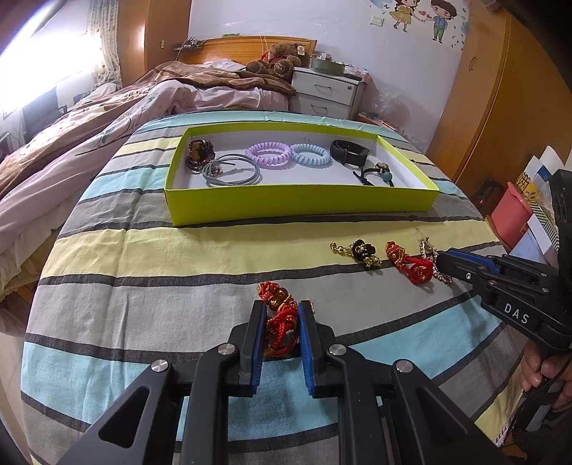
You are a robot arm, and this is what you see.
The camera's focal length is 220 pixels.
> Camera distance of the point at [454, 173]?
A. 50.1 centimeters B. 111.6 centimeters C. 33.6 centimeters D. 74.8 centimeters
D
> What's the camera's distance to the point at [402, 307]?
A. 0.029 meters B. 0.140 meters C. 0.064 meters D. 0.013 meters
B
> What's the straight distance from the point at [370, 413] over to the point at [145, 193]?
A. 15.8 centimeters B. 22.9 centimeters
B
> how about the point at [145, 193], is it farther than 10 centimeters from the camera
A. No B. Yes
B
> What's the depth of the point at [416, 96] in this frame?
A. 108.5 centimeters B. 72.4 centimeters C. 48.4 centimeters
A
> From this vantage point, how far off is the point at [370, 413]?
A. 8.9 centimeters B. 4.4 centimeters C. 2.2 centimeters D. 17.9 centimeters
B
